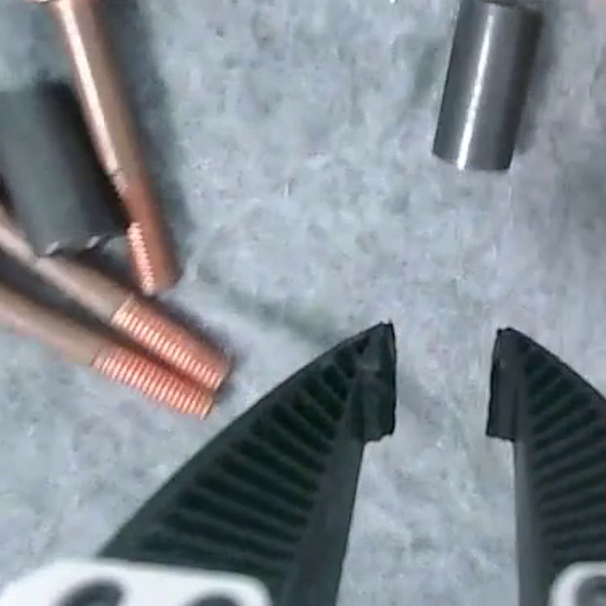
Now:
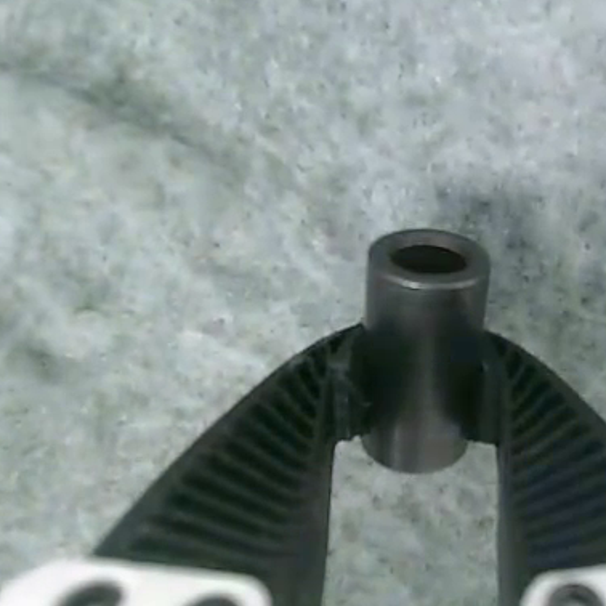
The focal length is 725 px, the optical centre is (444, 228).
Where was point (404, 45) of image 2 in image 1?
hidden
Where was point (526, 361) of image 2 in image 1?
on the gripper
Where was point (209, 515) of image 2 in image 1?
on the gripper
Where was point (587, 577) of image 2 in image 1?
on the gripper
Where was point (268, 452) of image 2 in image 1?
on the gripper
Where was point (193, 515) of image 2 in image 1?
on the gripper
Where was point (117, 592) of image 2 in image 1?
on the gripper
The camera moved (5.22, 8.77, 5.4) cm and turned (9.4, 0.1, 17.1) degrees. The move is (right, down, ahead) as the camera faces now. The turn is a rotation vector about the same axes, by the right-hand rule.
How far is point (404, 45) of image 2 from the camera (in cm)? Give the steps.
In image 1: hidden, so can't triangulate
Depth by eye ≈ 12.7 cm
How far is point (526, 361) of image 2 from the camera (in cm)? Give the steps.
In image 1: it moves with the camera, so can't triangulate
Depth by eye ≈ 11.6 cm
